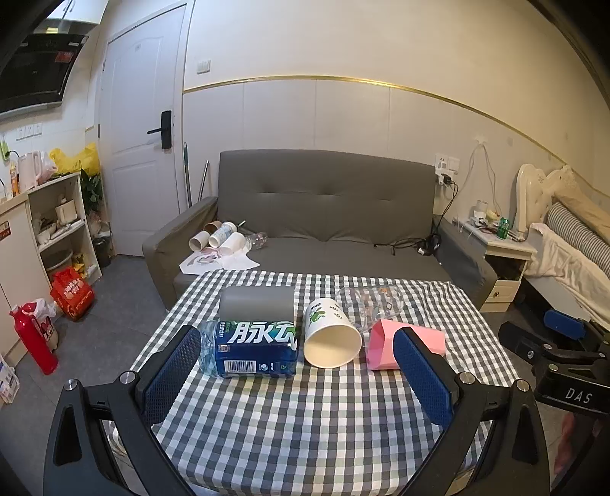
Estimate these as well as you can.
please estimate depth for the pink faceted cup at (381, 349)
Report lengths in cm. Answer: Its depth is about 24.9 cm.
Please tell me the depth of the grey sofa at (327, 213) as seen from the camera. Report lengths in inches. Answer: Approximately 44.7 in.
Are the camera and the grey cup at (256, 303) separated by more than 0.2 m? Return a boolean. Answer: True
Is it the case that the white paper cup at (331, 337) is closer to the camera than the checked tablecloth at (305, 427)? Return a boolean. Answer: False
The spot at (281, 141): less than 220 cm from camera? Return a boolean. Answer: True
